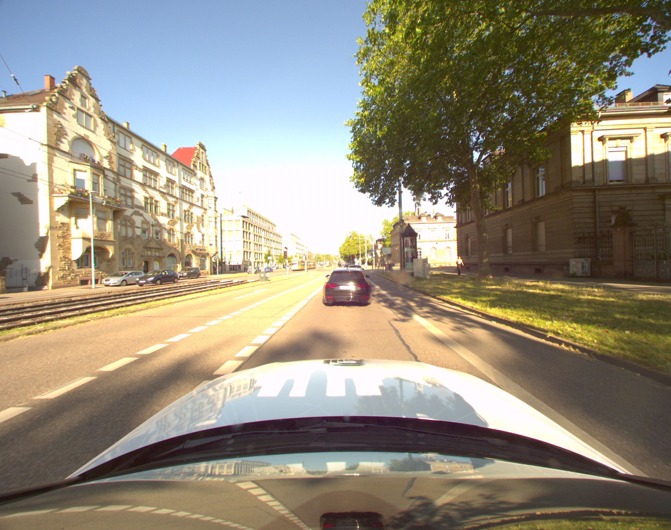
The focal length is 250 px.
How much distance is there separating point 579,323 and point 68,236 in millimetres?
35939

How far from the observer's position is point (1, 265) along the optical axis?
2238cm

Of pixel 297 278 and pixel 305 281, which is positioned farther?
pixel 297 278

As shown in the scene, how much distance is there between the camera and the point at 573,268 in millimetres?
14851

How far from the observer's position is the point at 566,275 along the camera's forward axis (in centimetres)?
1574

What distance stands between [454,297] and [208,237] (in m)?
48.9

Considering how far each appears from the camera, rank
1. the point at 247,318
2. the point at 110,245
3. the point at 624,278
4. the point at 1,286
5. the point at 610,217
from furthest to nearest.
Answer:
1. the point at 110,245
2. the point at 1,286
3. the point at 610,217
4. the point at 624,278
5. the point at 247,318

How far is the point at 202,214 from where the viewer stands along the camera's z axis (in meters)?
46.6

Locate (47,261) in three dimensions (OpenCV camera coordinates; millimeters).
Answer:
(-25887, -159, 22229)

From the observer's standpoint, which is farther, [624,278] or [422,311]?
[624,278]

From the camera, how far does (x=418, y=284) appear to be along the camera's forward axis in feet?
52.6

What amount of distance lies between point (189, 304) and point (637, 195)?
82.2 feet

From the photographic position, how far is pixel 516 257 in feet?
67.0

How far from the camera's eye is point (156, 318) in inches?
287

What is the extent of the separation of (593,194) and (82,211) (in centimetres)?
4162

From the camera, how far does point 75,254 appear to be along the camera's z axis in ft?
78.4

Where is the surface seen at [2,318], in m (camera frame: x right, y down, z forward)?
(-12.04, 1.92, 8.96)

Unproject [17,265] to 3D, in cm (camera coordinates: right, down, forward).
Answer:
(-2870, 17, 2233)

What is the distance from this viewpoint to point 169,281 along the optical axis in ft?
80.2

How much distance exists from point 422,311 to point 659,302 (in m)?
5.82

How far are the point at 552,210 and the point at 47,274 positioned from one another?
40.6 meters

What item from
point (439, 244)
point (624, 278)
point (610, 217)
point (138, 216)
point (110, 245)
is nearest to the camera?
point (624, 278)

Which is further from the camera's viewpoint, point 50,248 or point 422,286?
point 50,248
